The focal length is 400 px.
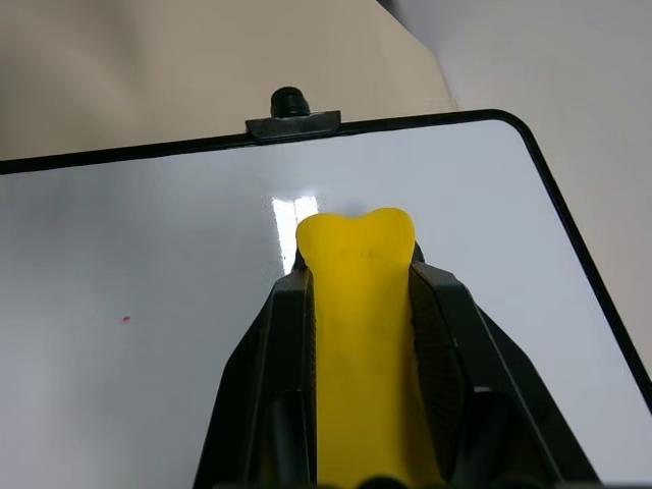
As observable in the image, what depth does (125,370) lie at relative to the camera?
0.104 metres

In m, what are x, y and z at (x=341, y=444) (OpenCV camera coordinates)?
(0.004, 0.040, 0.080)

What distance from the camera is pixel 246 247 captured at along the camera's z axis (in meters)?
0.120

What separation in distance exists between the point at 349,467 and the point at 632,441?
0.269ft

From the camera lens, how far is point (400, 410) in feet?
0.270

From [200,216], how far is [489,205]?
0.093 m

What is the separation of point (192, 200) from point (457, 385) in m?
0.092

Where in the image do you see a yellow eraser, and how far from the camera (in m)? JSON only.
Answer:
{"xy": [358, 306], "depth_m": 0.093}

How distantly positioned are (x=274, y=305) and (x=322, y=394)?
0.074ft

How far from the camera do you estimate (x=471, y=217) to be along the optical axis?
130 millimetres

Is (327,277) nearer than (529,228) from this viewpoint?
Yes

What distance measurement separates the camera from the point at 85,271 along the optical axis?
111 millimetres

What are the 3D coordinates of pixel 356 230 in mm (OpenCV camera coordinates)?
(9, -3, 102)

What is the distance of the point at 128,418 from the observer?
10.0 cm

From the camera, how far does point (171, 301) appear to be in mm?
111

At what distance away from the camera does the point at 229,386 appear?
0.064 meters
